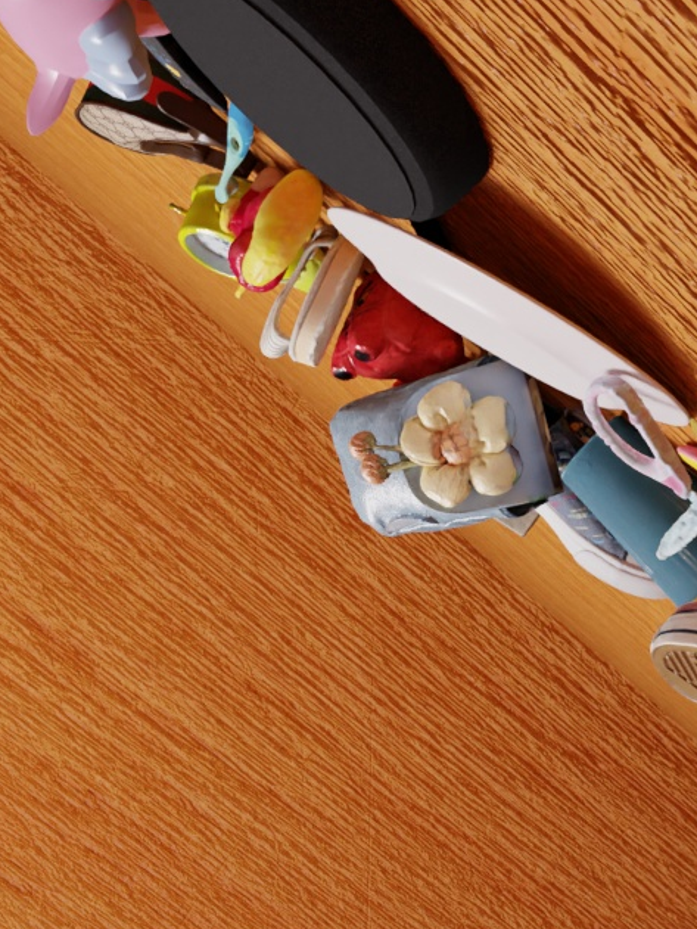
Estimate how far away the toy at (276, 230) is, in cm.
97.7
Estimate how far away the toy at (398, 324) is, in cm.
104.9
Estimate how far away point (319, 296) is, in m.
1.023
